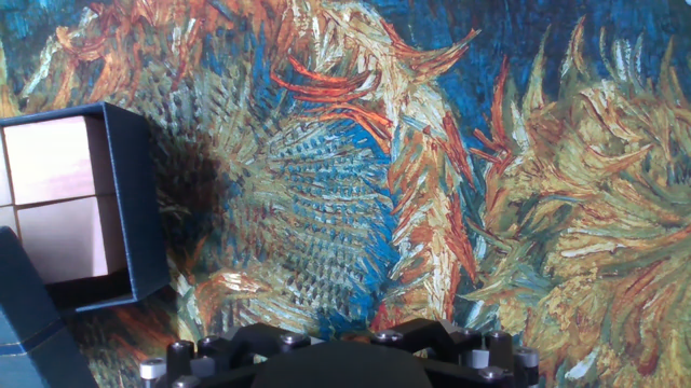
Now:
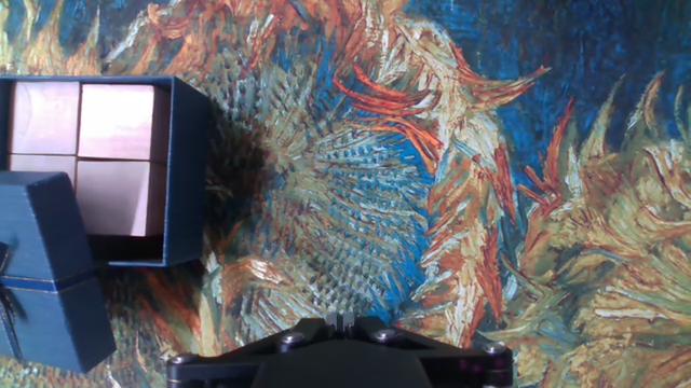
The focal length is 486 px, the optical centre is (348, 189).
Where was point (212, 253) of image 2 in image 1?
[180, 276]
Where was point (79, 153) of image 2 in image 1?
[16, 202]
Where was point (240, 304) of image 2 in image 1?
[221, 320]
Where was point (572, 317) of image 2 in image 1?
[542, 263]
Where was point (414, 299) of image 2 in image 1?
[392, 277]
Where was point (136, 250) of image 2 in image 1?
[101, 290]
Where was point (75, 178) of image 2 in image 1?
[17, 229]
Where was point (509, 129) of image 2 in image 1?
[452, 97]
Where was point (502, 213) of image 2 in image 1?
[460, 179]
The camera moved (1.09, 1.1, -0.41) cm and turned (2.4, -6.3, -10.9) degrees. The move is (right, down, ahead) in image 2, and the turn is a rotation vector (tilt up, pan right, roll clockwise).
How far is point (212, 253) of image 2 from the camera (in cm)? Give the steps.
Match in image 1: (180, 276)
Lens distortion: small
Without the rotation = (180, 276) rotated by (-2.4, 6.3, 10.9) degrees = (222, 266)
Parallax in y = 266 − 253 = 13 px
Pixels from centre = 266 − 189 = 77 px
Depth = (focal length × move down − pixels from centre × move ahead) / parallax = (486 × 1.1 − 77 × (-0.41)) / 13 = (534.6 − (-31.57)) / 13 = 566.17 / 13 = 43.6 cm
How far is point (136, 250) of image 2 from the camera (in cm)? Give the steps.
Match in image 1: (101, 290)
Lens distortion: small
Without the rotation = (101, 290) rotated by (-2.4, 6.3, 10.9) degrees = (148, 264)
Parallax in y = 264 − 250 = 14 px
Pixels from centre = 264 − 189 = 75 px
Depth = (focal length × move down − pixels from centre × move ahead) / parallax = (486 × 1.1 − 75 × (-0.41)) / 14 = (534.6 − (-30.75)) / 14 = 565.35 / 14 = 40.4 cm
